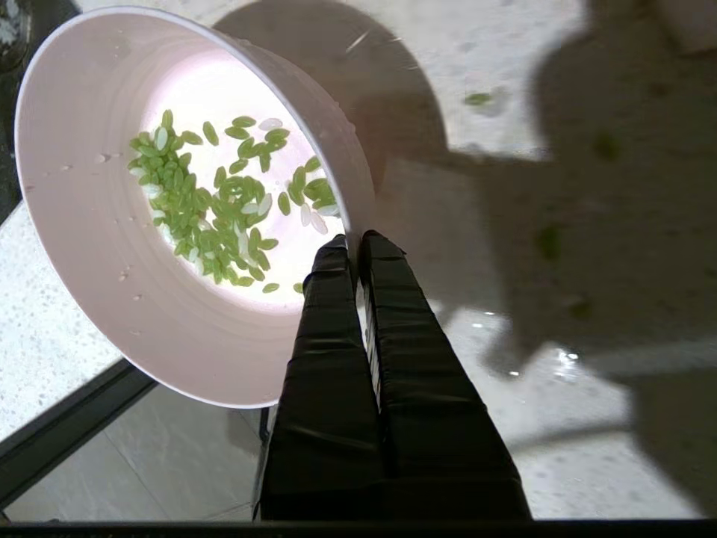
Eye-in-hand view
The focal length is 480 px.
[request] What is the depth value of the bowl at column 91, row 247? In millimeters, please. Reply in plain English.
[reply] The distance between the camera and the bowl at column 91, row 247 comes out to 181 mm.
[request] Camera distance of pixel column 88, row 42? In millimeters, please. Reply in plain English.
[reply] The picture puts pixel column 88, row 42 at a depth of 140 mm.
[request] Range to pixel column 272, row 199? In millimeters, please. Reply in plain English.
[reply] The camera is separated from pixel column 272, row 199 by 183 mm.
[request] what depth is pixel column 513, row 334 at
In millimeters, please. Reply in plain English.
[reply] The camera sees pixel column 513, row 334 at a depth of 182 mm.
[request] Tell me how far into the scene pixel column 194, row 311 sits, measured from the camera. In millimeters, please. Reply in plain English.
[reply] Looking through the camera, pixel column 194, row 311 is about 194 mm away.
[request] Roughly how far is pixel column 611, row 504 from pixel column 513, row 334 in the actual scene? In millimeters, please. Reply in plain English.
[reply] distance from pixel column 611, row 504 to pixel column 513, row 334 is roughly 78 mm
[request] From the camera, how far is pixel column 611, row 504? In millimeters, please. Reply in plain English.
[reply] In camera coordinates, pixel column 611, row 504 has a depth of 191 mm.
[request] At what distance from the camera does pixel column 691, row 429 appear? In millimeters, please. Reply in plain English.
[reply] Measured from the camera, pixel column 691, row 429 is 173 mm away.
